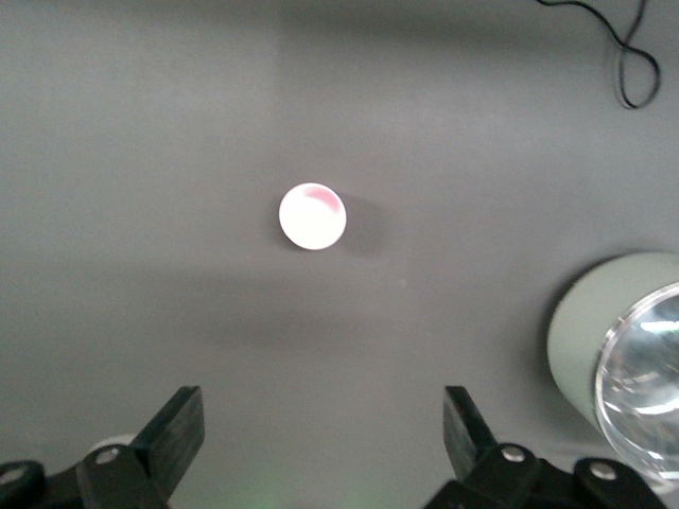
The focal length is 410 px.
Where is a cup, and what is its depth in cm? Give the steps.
Location: (313, 216)
Edges: (288, 192), (337, 240)
Size in pixels = √((337 - 288)² + (240 - 192)²) = 69 px
Actual size ≈ 9.0 cm
Distance from the camera = focal length × actual size / size in pixels = 410 × 9.0 / 69 = 53.5 cm
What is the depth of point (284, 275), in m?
0.578
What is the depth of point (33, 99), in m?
0.544
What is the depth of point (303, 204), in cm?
54.3
